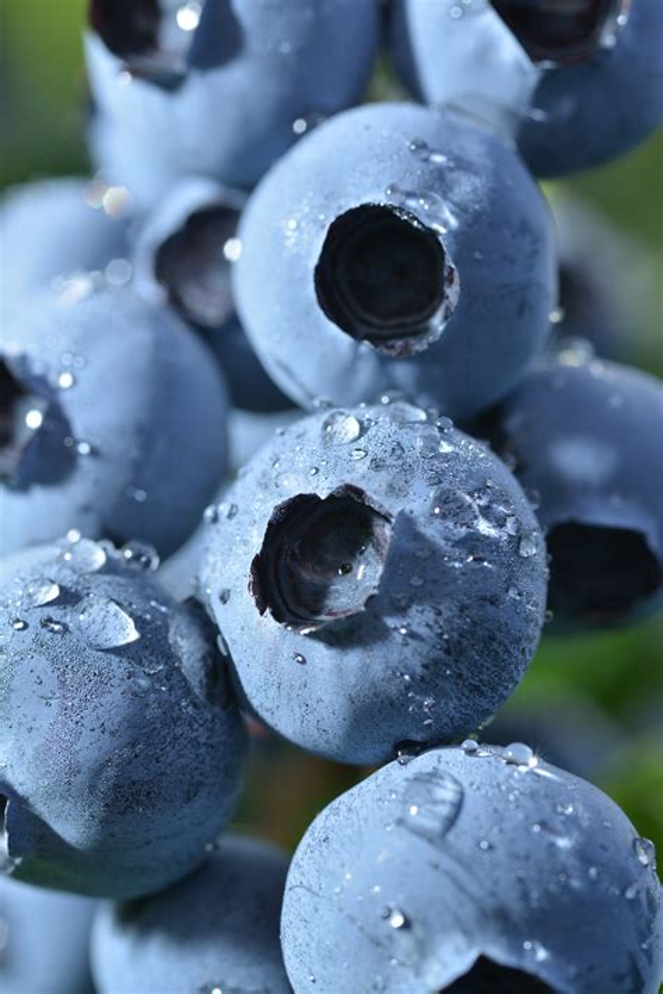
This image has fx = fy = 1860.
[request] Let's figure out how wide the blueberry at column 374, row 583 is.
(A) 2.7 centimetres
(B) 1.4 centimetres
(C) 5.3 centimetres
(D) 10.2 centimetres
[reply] (B) 1.4 centimetres
